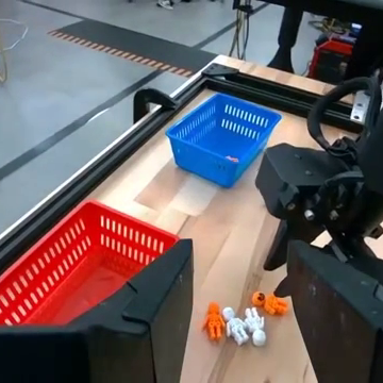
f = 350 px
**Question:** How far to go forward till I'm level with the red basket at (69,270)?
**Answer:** 203 mm

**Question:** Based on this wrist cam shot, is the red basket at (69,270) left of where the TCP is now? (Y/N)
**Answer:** Y

